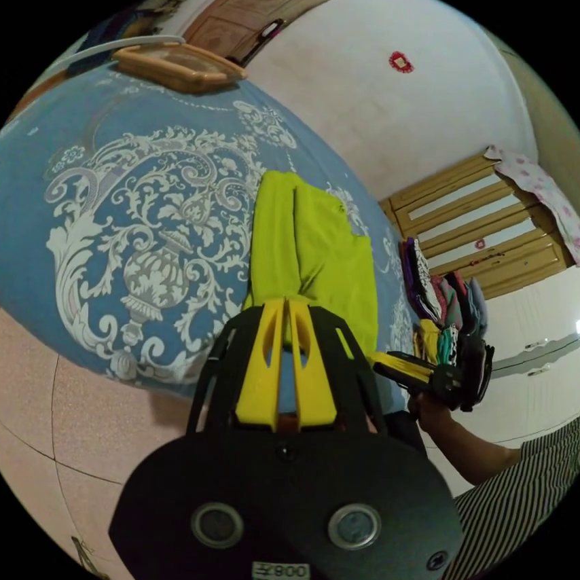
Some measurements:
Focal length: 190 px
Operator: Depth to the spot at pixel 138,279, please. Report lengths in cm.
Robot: The distance from the camera to the spot at pixel 138,279 is 16.6 centimeters.
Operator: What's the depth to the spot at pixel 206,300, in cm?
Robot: The spot at pixel 206,300 appears at a camera distance of 21.5 centimeters.
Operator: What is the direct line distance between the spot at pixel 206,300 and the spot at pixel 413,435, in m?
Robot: The distance separating the spot at pixel 206,300 and the spot at pixel 413,435 is roughly 0.684 meters.
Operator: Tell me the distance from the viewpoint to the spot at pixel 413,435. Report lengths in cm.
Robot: The spot at pixel 413,435 appears at a camera distance of 40.9 centimeters.
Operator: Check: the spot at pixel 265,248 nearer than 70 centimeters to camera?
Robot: yep
